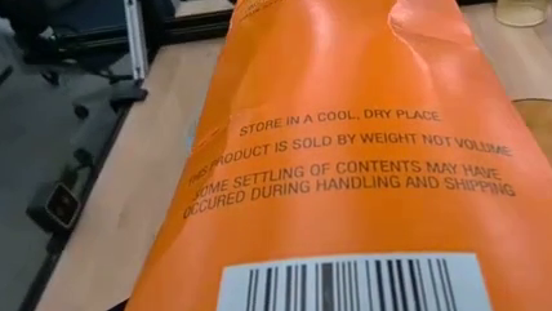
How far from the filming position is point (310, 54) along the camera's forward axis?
93 millimetres

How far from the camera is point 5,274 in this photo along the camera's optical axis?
163.8 cm

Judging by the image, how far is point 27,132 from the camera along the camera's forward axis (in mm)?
2321

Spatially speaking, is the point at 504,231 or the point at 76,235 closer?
the point at 504,231

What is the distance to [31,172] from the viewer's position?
6.782 feet

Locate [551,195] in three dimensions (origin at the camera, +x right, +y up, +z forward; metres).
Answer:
(0.047, -0.007, 0.067)

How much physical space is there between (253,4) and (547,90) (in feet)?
1.854

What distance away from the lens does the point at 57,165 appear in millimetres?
2068

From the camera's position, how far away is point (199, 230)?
0.069 meters

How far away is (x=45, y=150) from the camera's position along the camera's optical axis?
2173 millimetres

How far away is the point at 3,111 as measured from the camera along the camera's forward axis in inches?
99.67

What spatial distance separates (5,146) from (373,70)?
102.00 inches

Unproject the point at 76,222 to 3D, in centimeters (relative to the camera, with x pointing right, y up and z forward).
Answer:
(-24.5, -8.4, 53.7)

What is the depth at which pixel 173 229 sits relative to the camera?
74 mm

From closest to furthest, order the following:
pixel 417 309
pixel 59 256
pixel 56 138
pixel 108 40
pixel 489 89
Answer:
pixel 417 309
pixel 489 89
pixel 59 256
pixel 108 40
pixel 56 138

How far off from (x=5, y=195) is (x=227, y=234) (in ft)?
7.446

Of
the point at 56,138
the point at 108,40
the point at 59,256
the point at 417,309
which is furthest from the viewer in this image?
the point at 56,138

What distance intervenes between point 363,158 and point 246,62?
4.5 centimetres

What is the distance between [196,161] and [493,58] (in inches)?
25.62

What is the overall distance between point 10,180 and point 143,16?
5.370 feet

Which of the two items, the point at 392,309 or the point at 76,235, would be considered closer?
the point at 392,309

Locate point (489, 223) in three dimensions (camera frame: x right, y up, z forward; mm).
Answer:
(32, -10, 60)

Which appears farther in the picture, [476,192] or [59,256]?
[59,256]
